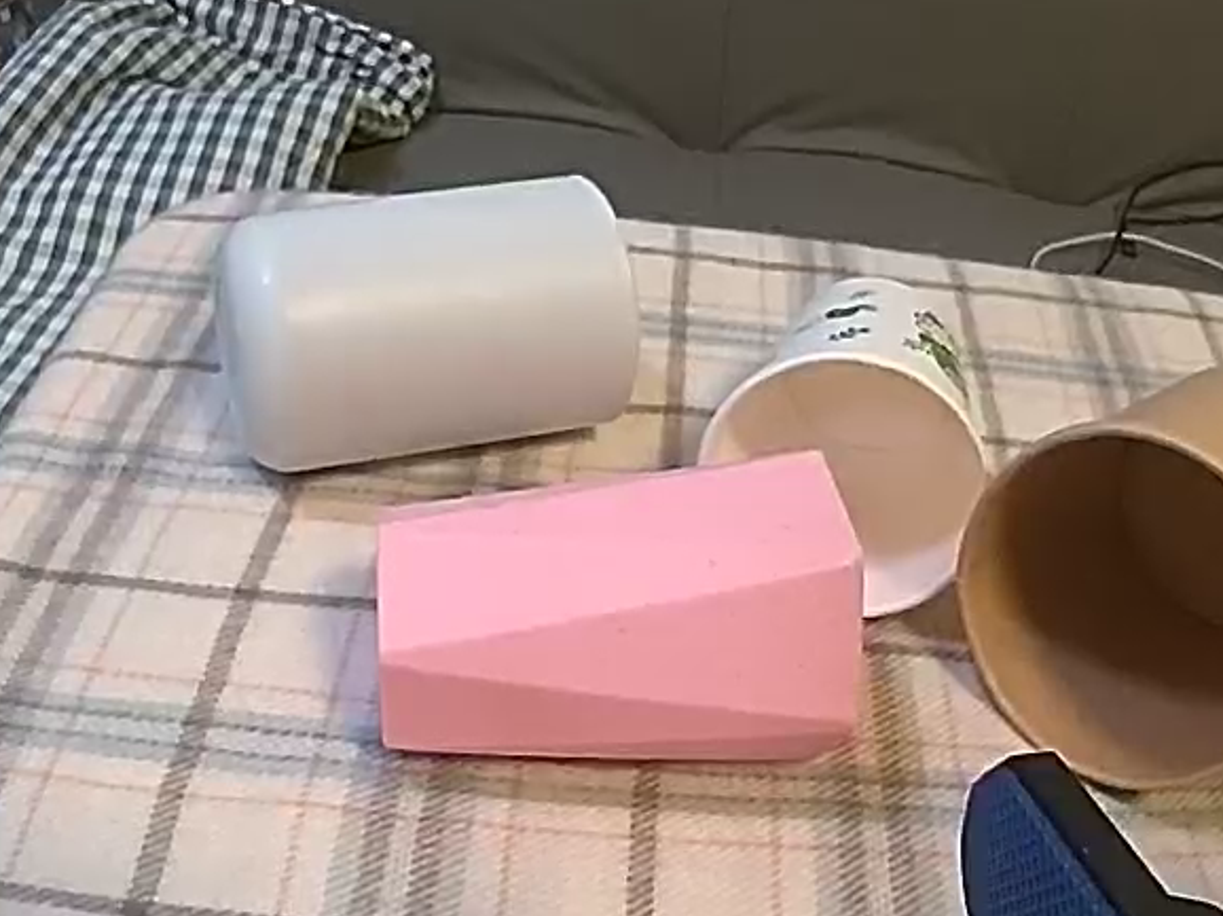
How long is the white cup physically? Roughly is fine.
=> approximately 4 inches
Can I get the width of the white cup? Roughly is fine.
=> approximately 3 inches
